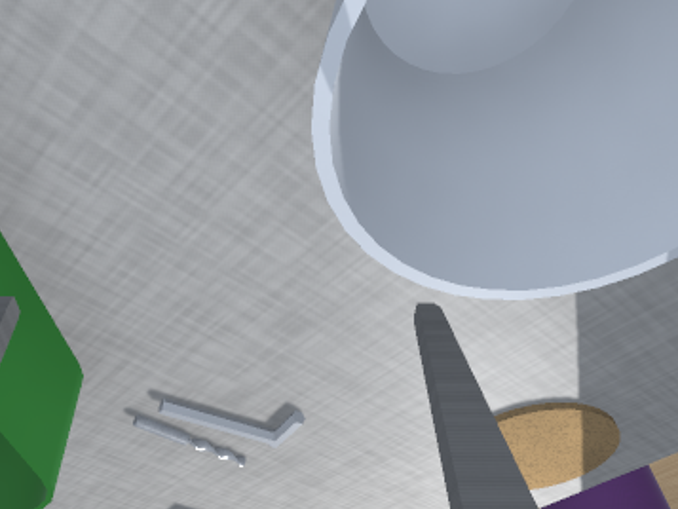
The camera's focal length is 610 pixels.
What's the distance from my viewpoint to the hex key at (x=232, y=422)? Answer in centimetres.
29.1

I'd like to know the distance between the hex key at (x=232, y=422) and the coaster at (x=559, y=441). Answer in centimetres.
17.1

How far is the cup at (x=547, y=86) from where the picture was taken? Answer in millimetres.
164

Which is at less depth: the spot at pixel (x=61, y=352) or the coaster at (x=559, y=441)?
spot at pixel (x=61, y=352)

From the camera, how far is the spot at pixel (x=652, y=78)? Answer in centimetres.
14.3

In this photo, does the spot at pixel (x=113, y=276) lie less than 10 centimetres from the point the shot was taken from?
No

